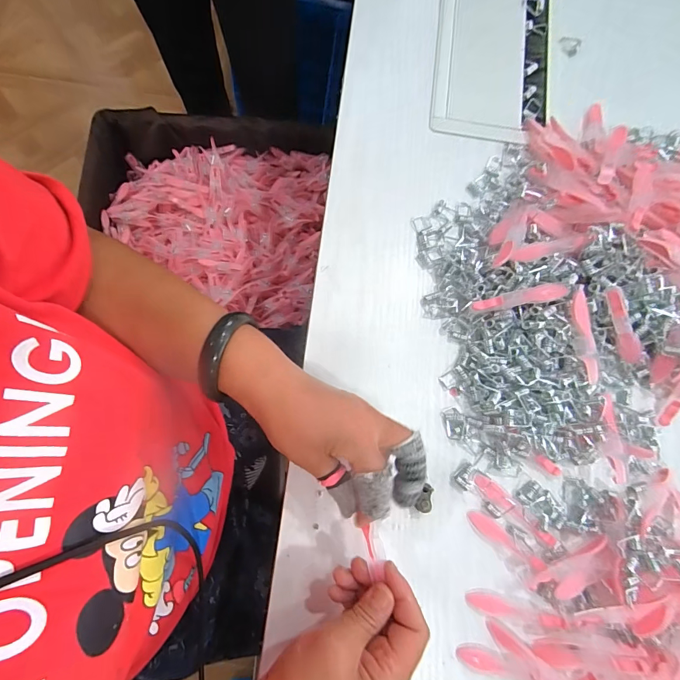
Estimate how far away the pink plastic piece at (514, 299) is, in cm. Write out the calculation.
Endpoints: (471, 308), (568, 288)
Real size ≈ 8.6 cm
Apparent size = √((568 - 471)² + (308 - 288)²) = 99 px
Focal length ≈ 380 px
Distance from the camera = focal length × real size / apparent size = 380 × 8.6 / 99 = 33.0 cm
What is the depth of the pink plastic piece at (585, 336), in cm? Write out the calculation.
Endpoints: (575, 291), (594, 384)
Real size ≈ 7.8 cm
Apparent size = √((594 - 575)² + (384 - 291)²) = 95 px
Distance from the camera = focal length × real size / apparent size = 380 × 7.8 / 95 = 31.2 cm
